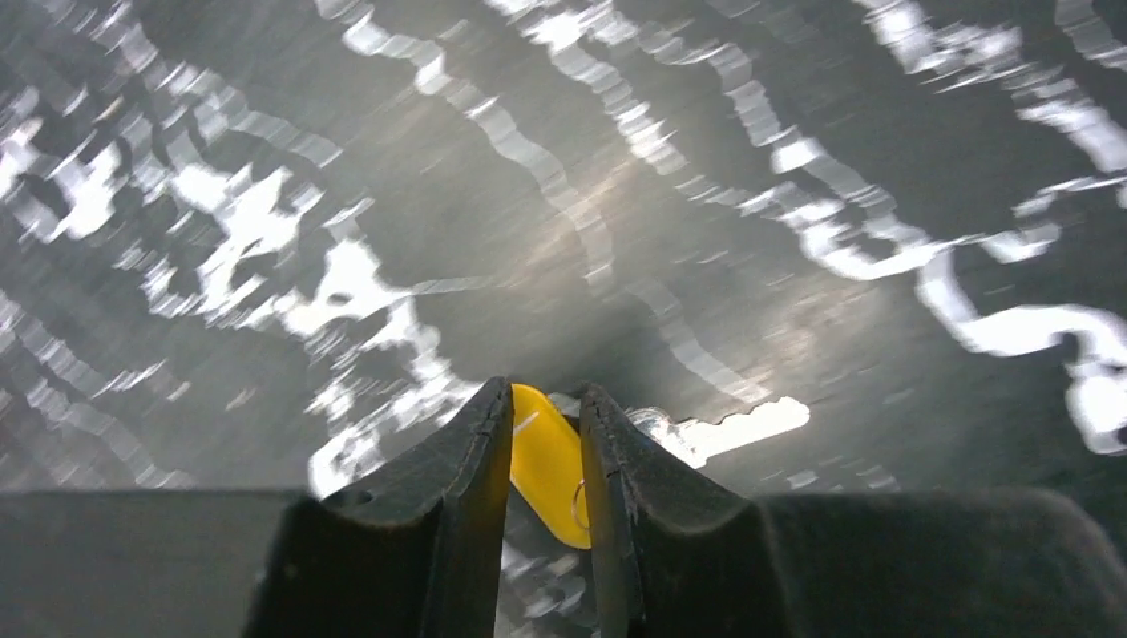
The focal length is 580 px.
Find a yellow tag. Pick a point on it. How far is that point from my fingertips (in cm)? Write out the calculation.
Where the fingertips would meet: at (543, 393), depth: about 14.9 cm
Yellow tag: at (545, 472), depth: about 14.7 cm
Ahead = object depth - fingertip depth = 14.7 - 14.9 = -0.2 cm
Right of the fingertips: about 0.0 cm
Down from the fingertips: about 2.0 cm
Distance = sqrt(ahead^2 + right^2 + down^2) = sqrt((-0.2)^2 + 0.0^2 + 2.0^2) = 2.0 cm
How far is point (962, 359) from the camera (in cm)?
14.3
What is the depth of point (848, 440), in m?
0.146
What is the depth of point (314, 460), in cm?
16.1
